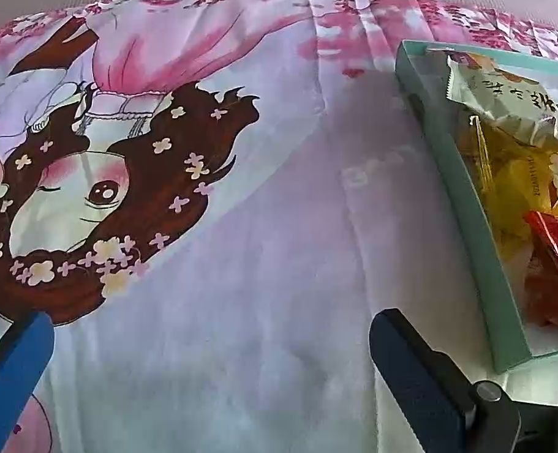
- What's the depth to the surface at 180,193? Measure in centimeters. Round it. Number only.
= 20
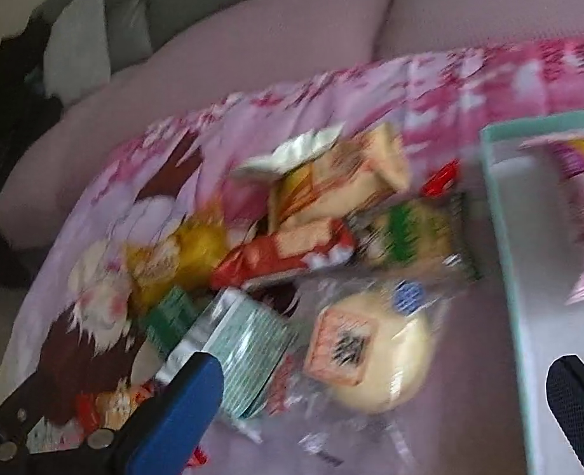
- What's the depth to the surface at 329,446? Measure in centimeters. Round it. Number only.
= 17
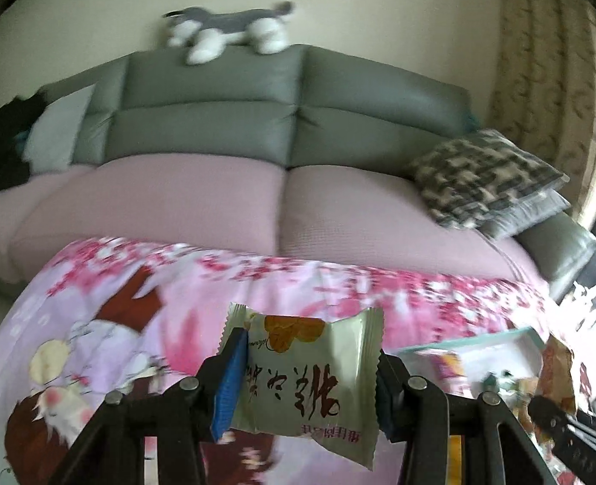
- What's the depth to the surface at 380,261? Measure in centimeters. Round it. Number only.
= 43
